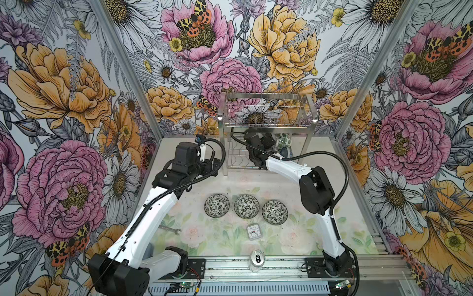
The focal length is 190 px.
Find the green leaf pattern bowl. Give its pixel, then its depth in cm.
(282, 139), 114.1 cm
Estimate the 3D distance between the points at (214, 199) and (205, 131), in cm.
50.8
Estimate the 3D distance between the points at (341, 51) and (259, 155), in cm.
63.7
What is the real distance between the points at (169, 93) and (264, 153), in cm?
64.7
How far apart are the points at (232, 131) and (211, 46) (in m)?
0.41
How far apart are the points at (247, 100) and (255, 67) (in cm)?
18.8
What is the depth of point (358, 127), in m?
1.08
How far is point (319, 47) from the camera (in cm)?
86.8
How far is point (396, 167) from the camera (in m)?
0.82
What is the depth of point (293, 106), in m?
1.09
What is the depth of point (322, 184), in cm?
59.1
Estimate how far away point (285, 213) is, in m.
0.86
